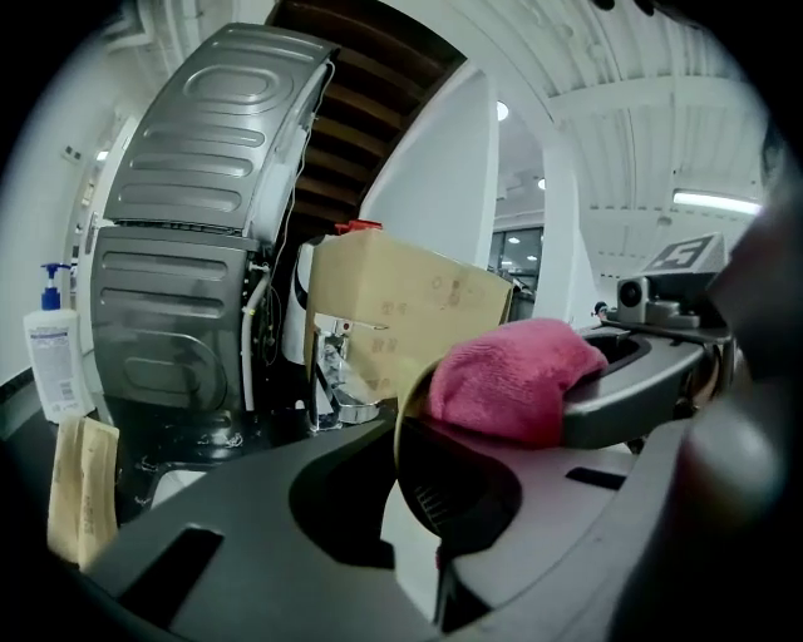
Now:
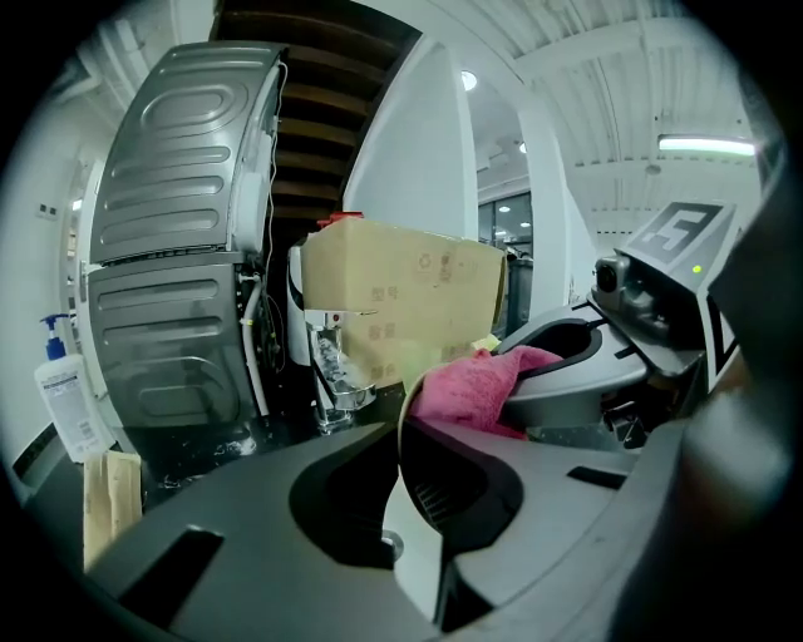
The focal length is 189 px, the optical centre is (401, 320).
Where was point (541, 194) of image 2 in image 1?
[553, 231]
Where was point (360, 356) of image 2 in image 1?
[359, 366]
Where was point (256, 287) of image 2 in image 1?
[264, 278]
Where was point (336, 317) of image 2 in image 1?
[346, 326]
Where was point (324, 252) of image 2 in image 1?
[341, 258]
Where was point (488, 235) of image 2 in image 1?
[495, 263]
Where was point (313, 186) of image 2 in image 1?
[334, 187]
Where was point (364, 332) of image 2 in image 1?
[367, 344]
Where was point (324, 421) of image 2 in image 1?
[315, 427]
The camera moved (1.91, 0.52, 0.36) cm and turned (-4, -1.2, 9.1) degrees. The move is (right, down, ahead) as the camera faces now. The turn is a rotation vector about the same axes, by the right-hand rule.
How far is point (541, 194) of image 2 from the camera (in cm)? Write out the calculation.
In image 1: (553, 231)
Lens distortion: too large to triangulate
Estimated depth ≈ 105.7 cm
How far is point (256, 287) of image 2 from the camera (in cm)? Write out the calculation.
In image 1: (264, 278)
Lens distortion: too large to triangulate
Estimated depth ≈ 48.8 cm
